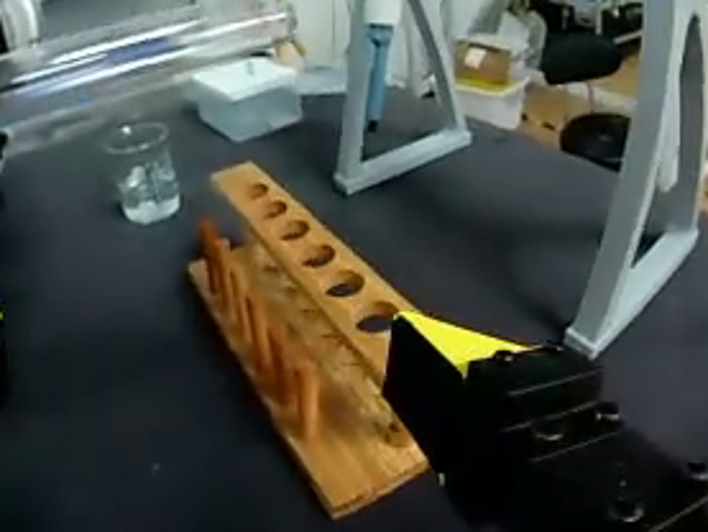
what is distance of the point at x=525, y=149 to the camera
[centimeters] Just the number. 55.4
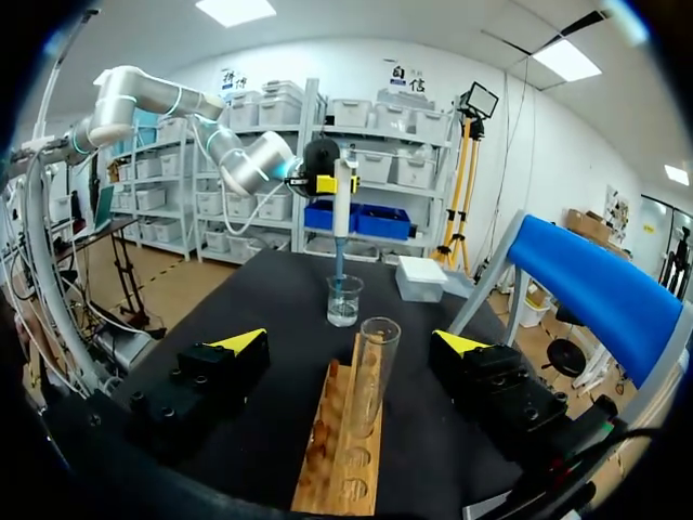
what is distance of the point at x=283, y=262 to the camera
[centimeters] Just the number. 65.7
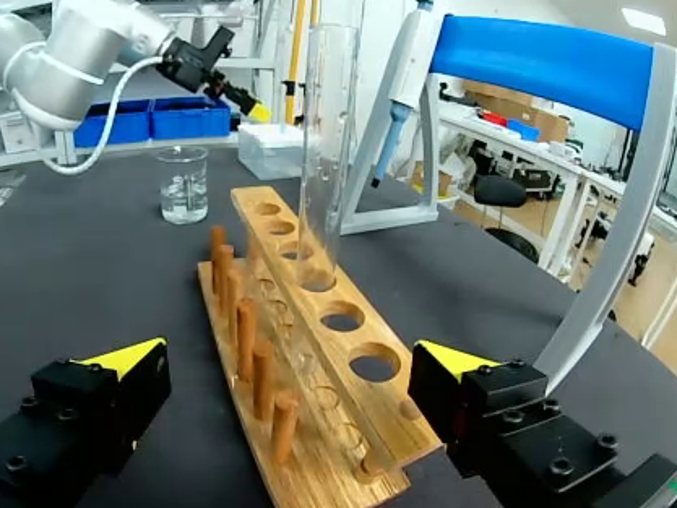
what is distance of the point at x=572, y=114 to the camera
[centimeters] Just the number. 423.4
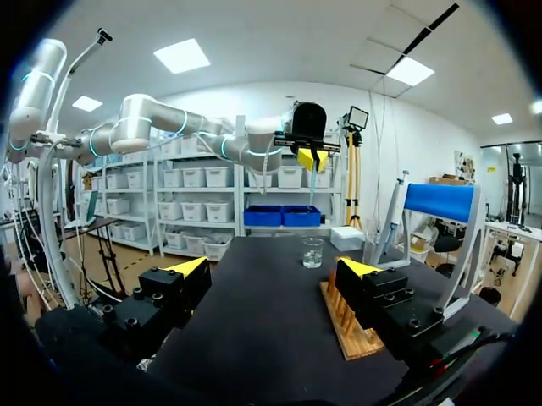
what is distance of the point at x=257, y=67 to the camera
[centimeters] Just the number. 200.2
